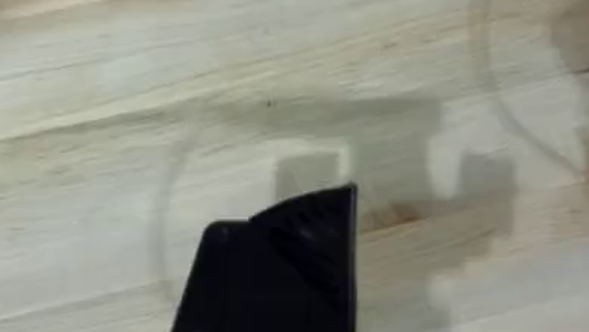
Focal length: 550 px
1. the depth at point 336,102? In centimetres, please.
46
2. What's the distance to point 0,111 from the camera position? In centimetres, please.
47
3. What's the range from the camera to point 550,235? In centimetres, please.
44
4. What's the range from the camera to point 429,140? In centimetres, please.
45
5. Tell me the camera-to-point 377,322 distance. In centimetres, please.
45
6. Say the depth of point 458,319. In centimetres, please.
45
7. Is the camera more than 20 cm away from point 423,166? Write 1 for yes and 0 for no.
1
